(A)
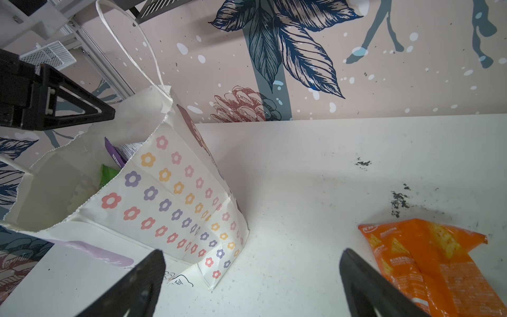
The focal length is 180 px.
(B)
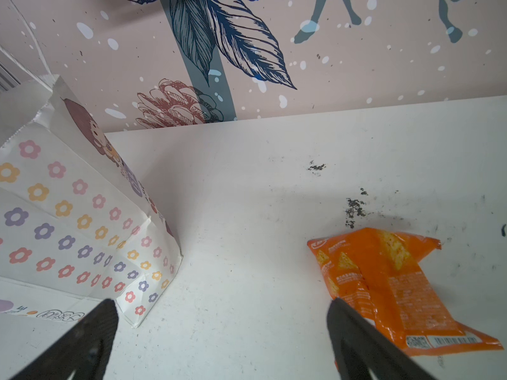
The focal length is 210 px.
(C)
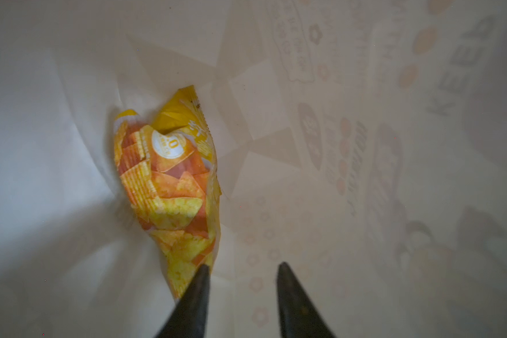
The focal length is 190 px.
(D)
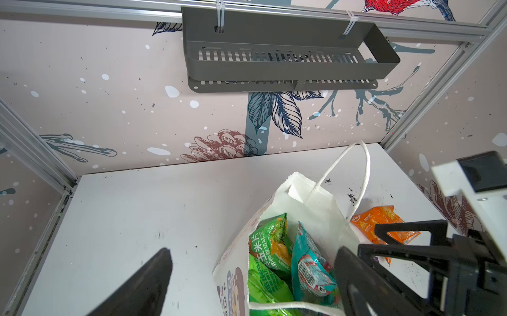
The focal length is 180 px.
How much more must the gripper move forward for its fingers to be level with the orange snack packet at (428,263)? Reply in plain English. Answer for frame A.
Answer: Looks like 6.9cm.
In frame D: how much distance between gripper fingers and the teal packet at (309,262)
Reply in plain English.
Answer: 23.6cm in a straight line.
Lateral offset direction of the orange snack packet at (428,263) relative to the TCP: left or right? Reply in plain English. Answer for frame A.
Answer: right
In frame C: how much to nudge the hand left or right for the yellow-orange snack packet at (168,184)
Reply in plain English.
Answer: I'd say 5.1cm left.
